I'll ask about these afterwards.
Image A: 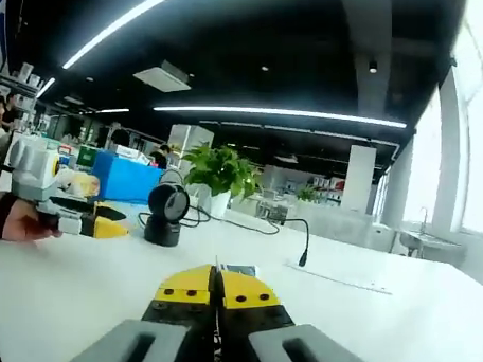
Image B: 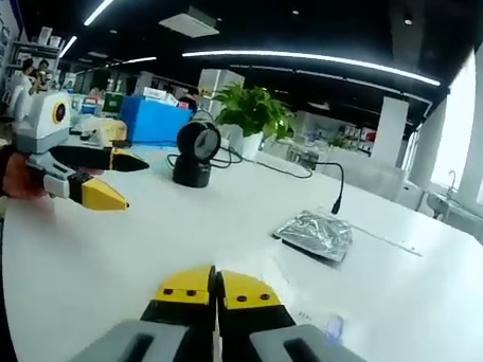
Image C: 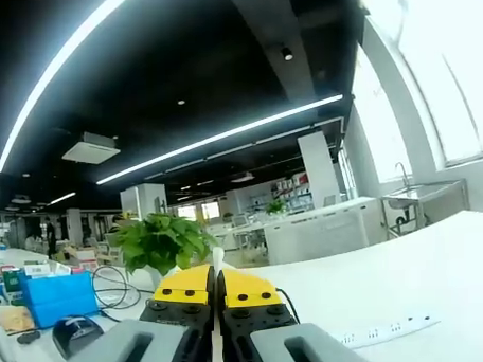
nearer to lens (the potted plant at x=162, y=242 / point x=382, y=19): The potted plant at x=162, y=242.
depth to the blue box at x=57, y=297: 0.39 m.
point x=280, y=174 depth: 5.09 m.
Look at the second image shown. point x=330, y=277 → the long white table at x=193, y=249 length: 0.18 m.
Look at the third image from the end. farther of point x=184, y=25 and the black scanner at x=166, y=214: Point x=184, y=25.
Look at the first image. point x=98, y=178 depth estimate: 0.66 m.
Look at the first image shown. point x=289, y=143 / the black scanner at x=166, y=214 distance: 5.26 m.
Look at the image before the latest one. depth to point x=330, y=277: 0.26 m.
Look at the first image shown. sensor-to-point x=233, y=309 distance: 0.07 m.
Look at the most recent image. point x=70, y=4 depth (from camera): 1.01 m.
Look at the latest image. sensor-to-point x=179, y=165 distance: 4.69 m.
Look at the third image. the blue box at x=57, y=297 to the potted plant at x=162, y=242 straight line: 0.39 m.
